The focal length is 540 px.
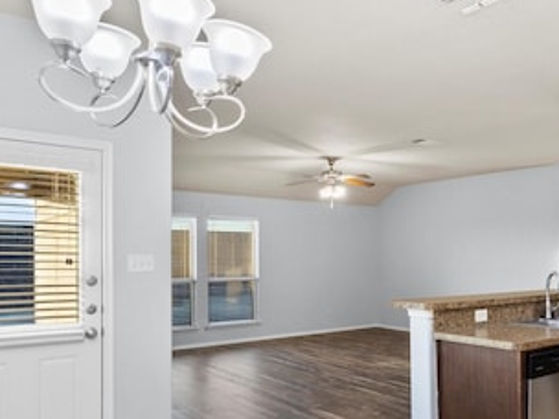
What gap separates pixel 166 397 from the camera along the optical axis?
3581 millimetres

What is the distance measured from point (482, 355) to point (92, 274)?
2.31m

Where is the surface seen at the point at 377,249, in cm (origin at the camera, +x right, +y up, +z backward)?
(189, -75, -983)

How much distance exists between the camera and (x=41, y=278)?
329 cm

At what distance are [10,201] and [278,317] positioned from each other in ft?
19.4

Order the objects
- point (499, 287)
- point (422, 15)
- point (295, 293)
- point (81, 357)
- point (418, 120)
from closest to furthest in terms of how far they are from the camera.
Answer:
point (422, 15), point (81, 357), point (418, 120), point (499, 287), point (295, 293)

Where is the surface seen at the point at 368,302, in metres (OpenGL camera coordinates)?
(1.69, -1.72, -9.65)

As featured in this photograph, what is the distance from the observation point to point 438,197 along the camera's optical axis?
28.4 feet

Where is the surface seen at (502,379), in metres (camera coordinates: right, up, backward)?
(1.18, -0.89, -2.59)

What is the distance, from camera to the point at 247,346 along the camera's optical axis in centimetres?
802

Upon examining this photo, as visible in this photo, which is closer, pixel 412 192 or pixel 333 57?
pixel 333 57

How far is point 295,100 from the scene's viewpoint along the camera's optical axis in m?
4.47

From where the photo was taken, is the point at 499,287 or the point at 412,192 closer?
the point at 499,287

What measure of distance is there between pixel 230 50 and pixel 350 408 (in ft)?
12.0

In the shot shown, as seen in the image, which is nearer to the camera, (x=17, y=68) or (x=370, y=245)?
(x=17, y=68)

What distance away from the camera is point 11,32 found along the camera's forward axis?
3288 millimetres

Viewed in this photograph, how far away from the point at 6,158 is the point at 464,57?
270cm

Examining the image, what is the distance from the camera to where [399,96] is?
4.22 m

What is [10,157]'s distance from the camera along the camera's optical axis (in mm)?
3237

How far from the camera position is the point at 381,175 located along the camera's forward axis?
26.7ft

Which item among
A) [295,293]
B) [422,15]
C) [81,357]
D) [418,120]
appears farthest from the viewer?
[295,293]

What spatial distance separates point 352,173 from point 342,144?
6.19ft

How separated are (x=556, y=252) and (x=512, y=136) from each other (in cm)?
232
